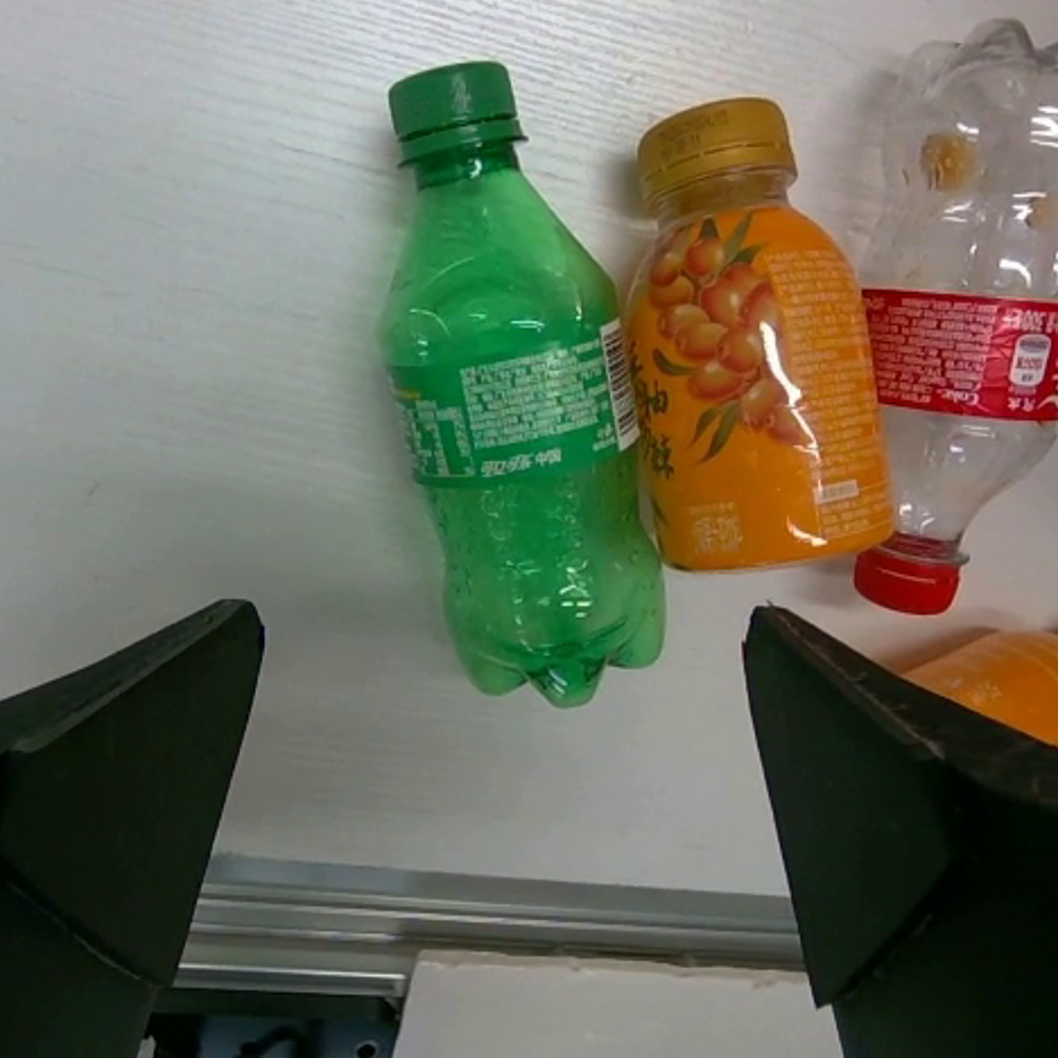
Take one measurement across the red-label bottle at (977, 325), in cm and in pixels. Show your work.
Physical size: about 15.3 cm
Edge pixels: (929, 611), (1027, 34)
Size in the image = sqrt((1027 - 929)^2 + (611 - 34)^2) = 585 px
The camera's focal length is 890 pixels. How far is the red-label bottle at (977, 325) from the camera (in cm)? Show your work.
Depth = focal length * physical size / size in the image = 890 * 15.3 / 585 = 23.3 cm
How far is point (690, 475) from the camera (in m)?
0.22
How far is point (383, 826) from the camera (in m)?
0.30
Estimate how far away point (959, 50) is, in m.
0.22
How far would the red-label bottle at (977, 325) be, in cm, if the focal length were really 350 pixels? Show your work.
Depth = focal length * physical size / size in the image = 350 * 15.3 / 585 = 9.2 cm
